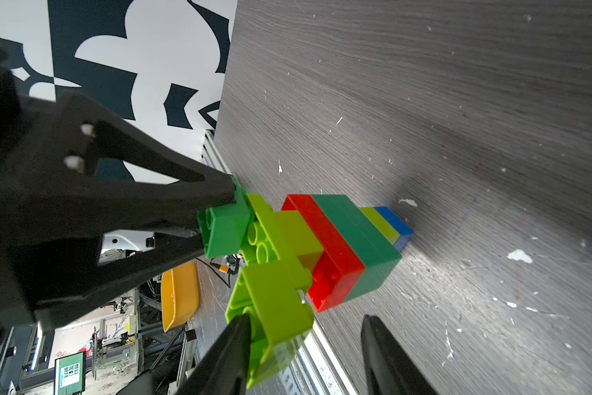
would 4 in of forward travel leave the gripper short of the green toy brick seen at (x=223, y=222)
Nope
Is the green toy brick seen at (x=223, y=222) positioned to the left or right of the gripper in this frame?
Left
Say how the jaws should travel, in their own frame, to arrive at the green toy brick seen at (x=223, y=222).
Left by 4.6 cm, up by 2.0 cm, forward by 4.0 cm
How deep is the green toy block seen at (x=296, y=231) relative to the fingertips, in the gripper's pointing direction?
Roughly 4.6 cm
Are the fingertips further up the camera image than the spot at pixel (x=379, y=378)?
Yep
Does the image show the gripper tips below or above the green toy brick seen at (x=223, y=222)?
Below
